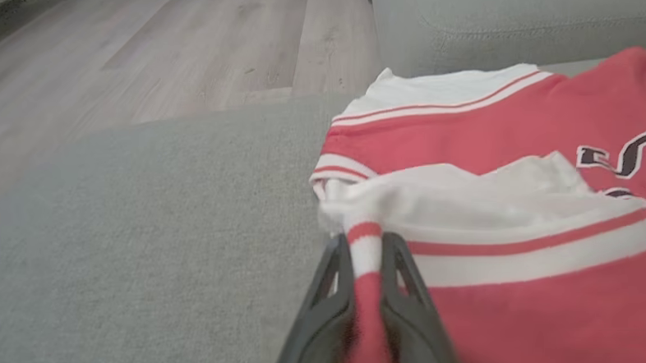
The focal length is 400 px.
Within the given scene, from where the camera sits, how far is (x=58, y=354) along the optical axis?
18.5 cm

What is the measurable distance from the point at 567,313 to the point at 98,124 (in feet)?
4.32

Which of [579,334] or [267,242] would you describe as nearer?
[579,334]

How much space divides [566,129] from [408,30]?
0.42 meters

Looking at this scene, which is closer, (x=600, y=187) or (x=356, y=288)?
(x=356, y=288)

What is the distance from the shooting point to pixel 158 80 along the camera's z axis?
1.38 m

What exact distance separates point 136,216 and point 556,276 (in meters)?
0.23

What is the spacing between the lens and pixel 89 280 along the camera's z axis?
21.9 centimetres

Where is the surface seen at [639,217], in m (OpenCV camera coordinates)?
(0.110, 0.012, 0.127)

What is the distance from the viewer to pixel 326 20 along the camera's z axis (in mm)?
1587

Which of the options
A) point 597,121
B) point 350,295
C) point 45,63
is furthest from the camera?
point 45,63

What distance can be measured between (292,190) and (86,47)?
74.65 inches

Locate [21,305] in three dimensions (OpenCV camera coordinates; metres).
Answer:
(-0.157, 0.065, 0.217)

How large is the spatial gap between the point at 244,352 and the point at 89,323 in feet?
0.28

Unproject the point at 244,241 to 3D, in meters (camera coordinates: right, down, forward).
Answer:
(-0.040, 0.032, 0.213)

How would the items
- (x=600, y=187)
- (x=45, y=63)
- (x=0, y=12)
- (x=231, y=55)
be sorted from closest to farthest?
(x=600, y=187) < (x=231, y=55) < (x=45, y=63) < (x=0, y=12)

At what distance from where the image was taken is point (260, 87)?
1225 millimetres

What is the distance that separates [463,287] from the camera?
0.362 ft

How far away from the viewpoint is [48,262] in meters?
0.24

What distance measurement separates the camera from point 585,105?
0.23 meters

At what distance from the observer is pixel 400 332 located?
2.83 inches

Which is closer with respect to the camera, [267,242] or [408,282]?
[408,282]

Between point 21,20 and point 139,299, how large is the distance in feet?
9.14
